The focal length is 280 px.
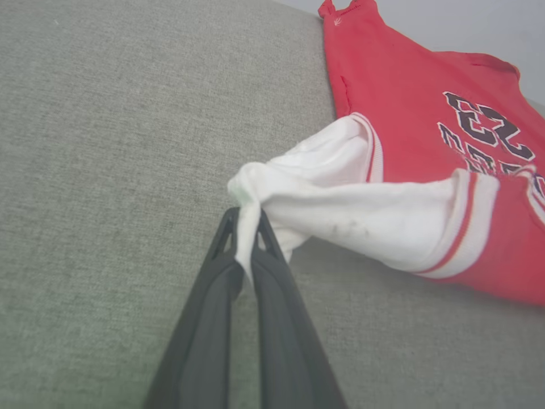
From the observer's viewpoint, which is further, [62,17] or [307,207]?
[62,17]

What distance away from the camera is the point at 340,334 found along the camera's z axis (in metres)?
0.137

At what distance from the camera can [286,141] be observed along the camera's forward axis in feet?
0.597

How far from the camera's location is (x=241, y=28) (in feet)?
0.843

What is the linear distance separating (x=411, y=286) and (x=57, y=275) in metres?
0.176

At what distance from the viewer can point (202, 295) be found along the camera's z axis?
0.065m

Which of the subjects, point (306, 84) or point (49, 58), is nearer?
point (49, 58)

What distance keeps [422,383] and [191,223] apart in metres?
0.138

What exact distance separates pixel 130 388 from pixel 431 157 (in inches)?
9.21

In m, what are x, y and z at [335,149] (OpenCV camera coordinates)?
(0.033, -0.029, 0.149)

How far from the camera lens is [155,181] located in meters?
0.139

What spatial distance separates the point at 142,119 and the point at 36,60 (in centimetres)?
8.3

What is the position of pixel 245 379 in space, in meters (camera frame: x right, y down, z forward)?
(-0.011, 0.073, 0.117)

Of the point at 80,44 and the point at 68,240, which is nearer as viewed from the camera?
the point at 68,240

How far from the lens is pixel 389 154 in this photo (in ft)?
0.659

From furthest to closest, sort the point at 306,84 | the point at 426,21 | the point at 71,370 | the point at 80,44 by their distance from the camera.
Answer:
the point at 426,21, the point at 306,84, the point at 80,44, the point at 71,370

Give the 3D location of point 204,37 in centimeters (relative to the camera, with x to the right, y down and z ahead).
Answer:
(-5.7, -14.1, 22.5)

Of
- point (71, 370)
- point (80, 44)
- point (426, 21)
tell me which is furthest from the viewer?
point (426, 21)

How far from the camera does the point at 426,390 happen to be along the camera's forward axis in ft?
0.455

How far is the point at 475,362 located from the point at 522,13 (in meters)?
0.730

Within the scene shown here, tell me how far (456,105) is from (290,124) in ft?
0.707

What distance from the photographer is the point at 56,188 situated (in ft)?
0.402

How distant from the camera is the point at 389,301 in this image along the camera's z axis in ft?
0.503
